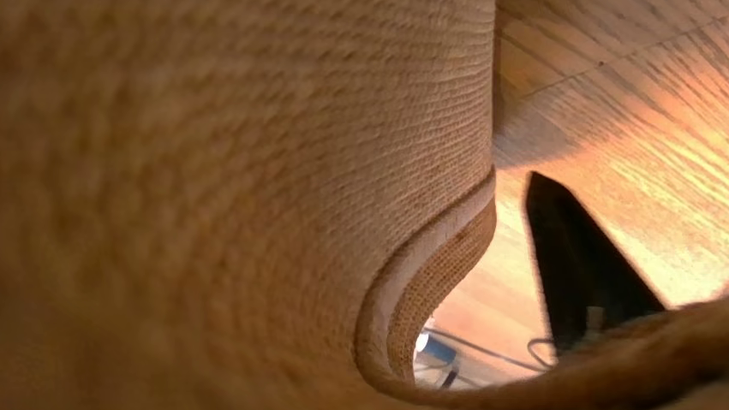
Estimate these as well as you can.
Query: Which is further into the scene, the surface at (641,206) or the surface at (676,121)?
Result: the surface at (641,206)
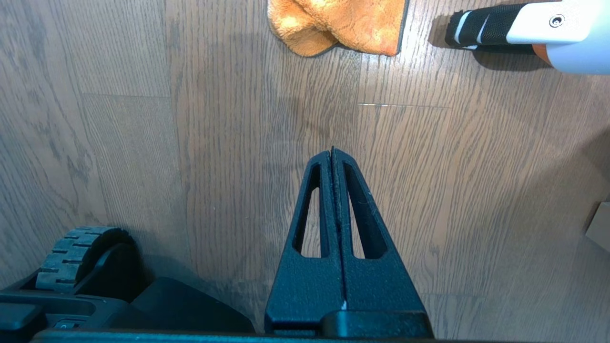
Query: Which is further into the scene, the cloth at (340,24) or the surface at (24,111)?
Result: the surface at (24,111)
